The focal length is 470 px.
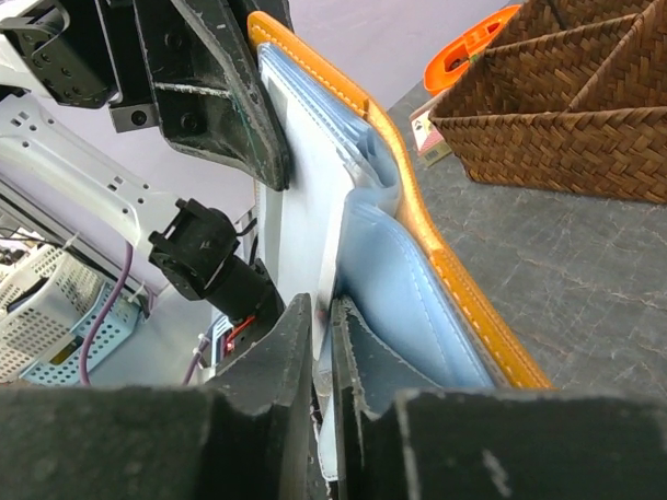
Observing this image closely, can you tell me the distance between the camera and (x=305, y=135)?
127 mm

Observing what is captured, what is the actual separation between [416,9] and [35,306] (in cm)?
75.9

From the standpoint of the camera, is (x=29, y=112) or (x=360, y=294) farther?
(x=29, y=112)

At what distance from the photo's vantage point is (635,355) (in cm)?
25.6

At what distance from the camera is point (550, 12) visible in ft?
1.513

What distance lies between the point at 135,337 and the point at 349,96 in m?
0.792

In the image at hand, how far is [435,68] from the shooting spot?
636mm

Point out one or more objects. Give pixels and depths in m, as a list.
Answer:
- pale credit card [307, 193]: 0.137 m

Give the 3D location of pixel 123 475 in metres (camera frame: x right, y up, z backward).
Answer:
(-0.014, -0.015, -0.030)

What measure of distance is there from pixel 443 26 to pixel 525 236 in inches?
20.97

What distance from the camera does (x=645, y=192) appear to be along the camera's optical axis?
30.2cm

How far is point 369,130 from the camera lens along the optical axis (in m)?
0.113

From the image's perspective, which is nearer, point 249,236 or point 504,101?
point 504,101

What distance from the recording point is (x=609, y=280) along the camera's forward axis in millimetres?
294

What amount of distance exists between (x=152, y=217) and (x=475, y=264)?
1.041 ft

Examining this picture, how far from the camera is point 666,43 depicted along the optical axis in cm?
32.4

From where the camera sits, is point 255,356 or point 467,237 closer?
point 255,356

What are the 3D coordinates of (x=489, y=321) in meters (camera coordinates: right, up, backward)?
(0.032, -0.015, -0.099)
